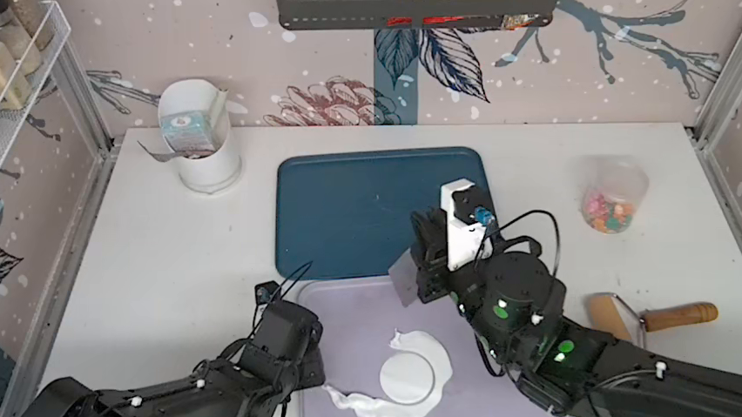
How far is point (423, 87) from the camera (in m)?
1.206
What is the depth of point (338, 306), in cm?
97.5
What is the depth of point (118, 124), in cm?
124.8
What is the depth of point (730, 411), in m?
0.491
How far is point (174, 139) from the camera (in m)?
1.072
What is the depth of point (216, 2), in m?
1.074
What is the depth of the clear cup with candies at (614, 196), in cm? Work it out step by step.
Real size ≈ 12.9 cm
Opposite edges: (614, 159), (614, 233)
Apparent size = 233 − 159 = 74 px
Focal length ≈ 630 px
Depth = focal length × real size ÷ apparent size = 630 × 12.9 ÷ 74 = 109.8 cm
